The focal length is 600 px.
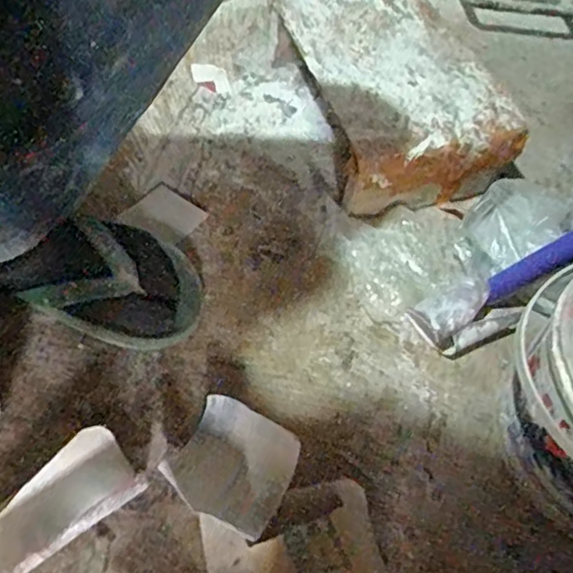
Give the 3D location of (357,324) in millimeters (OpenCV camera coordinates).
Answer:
(62, 33, 519)

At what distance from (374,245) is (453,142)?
0.380ft

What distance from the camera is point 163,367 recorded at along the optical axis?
0.477m

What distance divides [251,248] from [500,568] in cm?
32.5

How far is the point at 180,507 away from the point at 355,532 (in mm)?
122

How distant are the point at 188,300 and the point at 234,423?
0.377 feet

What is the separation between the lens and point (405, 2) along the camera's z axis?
2.120ft

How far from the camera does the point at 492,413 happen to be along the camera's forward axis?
0.491 meters

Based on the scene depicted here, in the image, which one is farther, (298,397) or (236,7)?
(236,7)

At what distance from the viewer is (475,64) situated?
0.601m

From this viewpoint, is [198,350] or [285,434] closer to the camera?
[285,434]

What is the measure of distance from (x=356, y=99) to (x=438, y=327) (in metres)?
0.224

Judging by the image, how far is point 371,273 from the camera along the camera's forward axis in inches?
21.24

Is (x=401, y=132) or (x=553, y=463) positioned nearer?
(x=553, y=463)

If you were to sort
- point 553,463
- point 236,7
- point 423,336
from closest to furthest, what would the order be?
1. point 553,463
2. point 423,336
3. point 236,7

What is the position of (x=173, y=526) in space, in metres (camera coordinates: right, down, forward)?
(-0.077, 0.162, 0.409)

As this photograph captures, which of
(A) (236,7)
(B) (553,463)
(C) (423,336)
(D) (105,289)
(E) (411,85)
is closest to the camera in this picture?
(B) (553,463)

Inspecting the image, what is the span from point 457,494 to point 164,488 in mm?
212

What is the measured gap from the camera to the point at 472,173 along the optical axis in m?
0.587

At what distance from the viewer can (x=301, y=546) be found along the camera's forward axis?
40.6 centimetres

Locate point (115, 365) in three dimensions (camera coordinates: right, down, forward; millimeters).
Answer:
(-134, 62, 473)

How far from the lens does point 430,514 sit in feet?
1.408

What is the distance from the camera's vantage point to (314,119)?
2.144 ft
